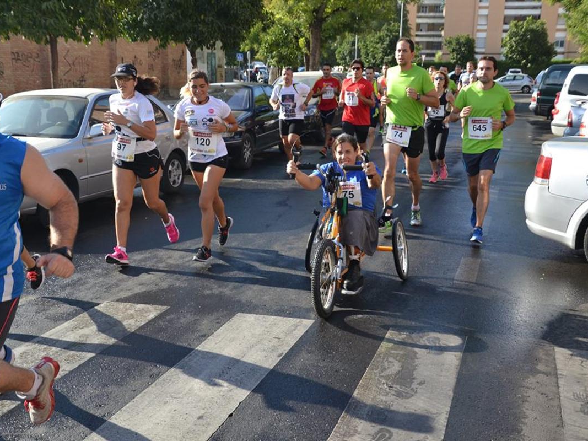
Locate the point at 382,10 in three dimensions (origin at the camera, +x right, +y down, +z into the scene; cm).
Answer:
(516, -1231, 3797)

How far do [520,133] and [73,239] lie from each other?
1971 centimetres

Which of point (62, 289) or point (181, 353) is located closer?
point (181, 353)

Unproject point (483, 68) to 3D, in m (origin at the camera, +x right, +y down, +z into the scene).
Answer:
(2.09, -1.68, 7.15)

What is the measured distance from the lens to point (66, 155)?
7.92 m

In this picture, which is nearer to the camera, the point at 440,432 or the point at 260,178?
the point at 440,432

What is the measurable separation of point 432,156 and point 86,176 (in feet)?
18.8

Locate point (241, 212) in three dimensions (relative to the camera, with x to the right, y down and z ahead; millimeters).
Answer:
(-725, -111, 9024)

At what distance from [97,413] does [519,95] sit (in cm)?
5287

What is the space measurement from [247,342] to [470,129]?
13.1 feet

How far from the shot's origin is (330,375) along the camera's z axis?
4172 mm

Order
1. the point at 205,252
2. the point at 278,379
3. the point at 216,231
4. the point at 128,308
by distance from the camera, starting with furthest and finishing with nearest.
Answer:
the point at 216,231, the point at 205,252, the point at 128,308, the point at 278,379

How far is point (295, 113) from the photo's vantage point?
12.4 m

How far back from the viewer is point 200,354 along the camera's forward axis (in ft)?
14.7

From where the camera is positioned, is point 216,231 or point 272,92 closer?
point 216,231

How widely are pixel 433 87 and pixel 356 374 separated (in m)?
4.43

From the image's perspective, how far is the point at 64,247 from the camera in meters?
2.96

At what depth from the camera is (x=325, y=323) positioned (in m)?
5.04

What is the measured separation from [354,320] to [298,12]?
2857 cm

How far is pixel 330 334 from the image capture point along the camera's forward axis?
484cm

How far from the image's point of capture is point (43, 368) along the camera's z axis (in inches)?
136

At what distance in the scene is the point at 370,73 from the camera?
13.6 meters

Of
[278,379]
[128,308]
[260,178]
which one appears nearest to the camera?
[278,379]
